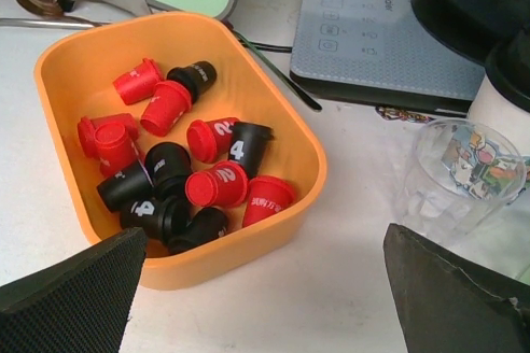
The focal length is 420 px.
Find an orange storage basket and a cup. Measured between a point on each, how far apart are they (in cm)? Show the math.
Orange storage basket: at (75, 71), depth ≈ 37.0 cm
Cup: at (463, 169), depth ≈ 32.6 cm
Offset across the image ≈ 33.2 cm
Depth offset = 37.0 - 32.6 = 4.4 cm
Total distance = sqrt(offset across the image^2 + depth offset^2) = sqrt(33.2^2 + 4.4^2) = 33.5 cm
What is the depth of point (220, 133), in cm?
34.1
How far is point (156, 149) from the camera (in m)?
0.327
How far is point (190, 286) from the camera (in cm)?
28.7
